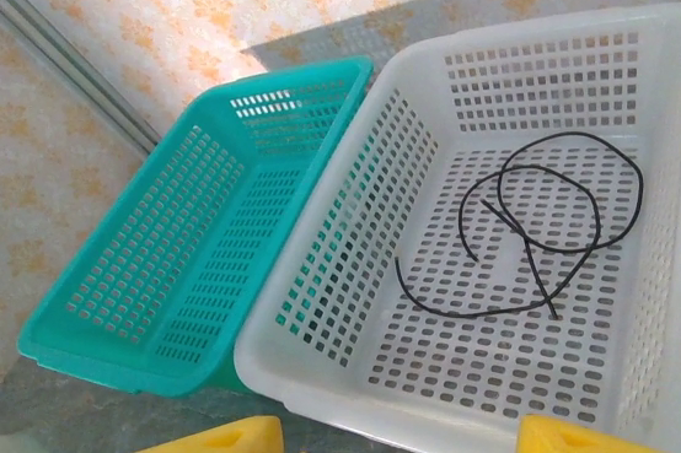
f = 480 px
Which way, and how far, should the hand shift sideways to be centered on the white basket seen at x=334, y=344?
Left: 5.1 cm.
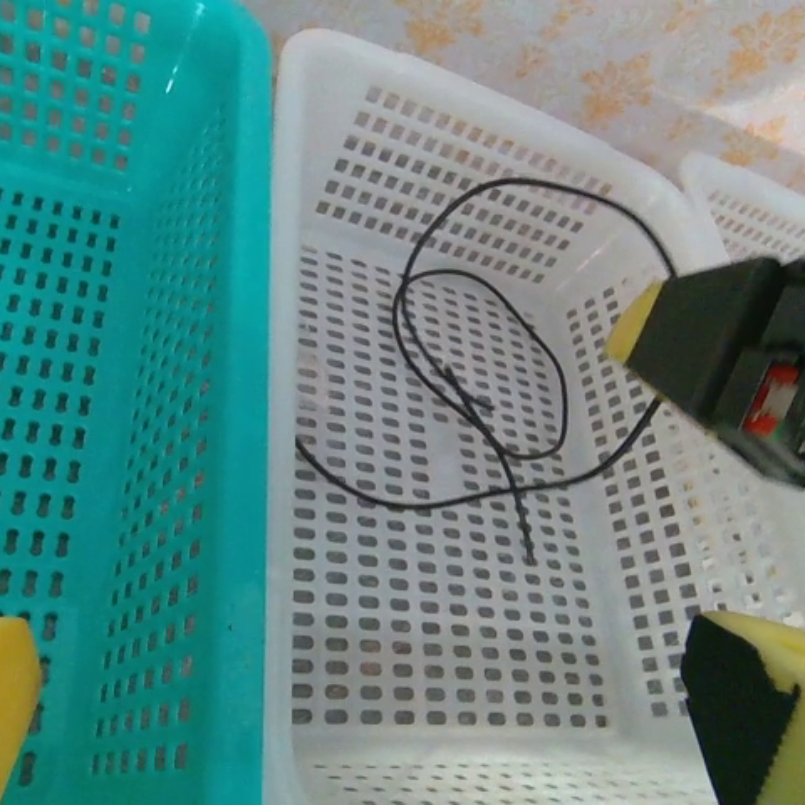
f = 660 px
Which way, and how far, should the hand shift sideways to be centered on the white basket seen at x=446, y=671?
Right: 4.1 cm.
